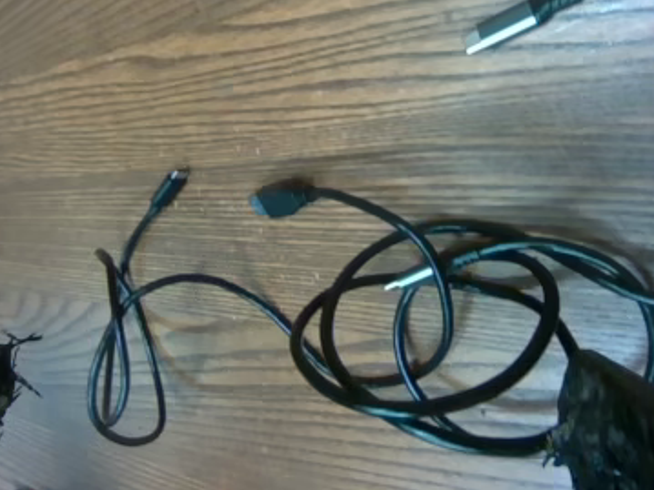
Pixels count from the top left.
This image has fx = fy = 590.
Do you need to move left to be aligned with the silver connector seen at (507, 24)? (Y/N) N.
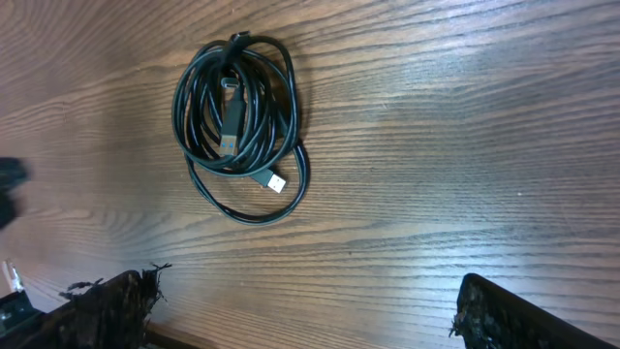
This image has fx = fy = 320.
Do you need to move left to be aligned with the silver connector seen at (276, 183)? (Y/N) Y.
